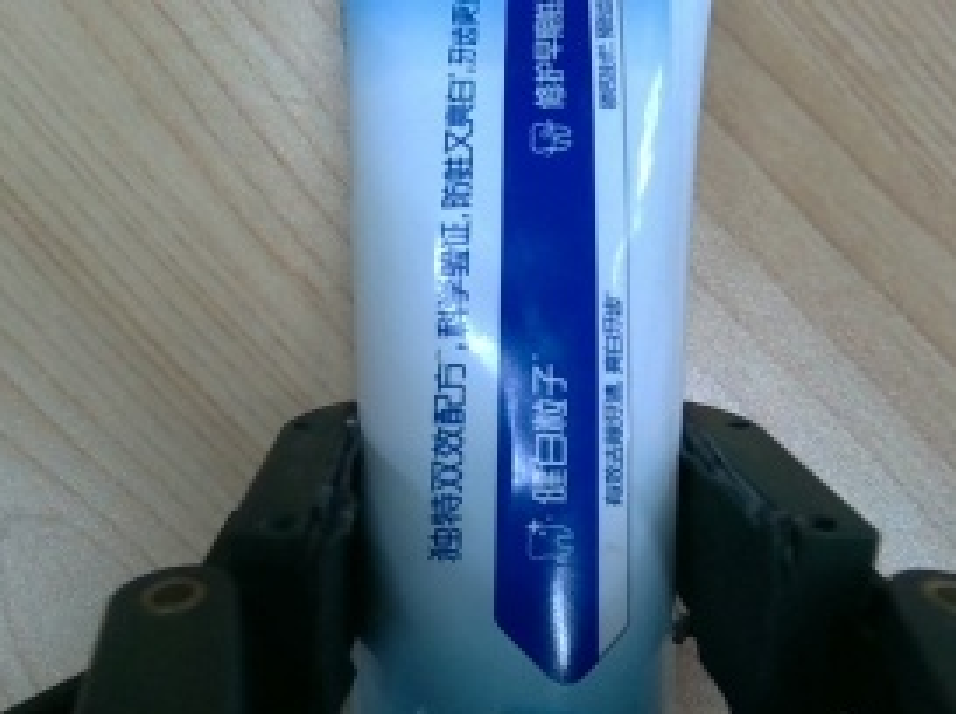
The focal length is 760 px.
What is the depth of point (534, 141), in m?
0.091
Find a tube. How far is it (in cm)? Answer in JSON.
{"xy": [523, 96], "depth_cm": 9.2}
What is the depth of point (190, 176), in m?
0.120
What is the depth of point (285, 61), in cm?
12.1
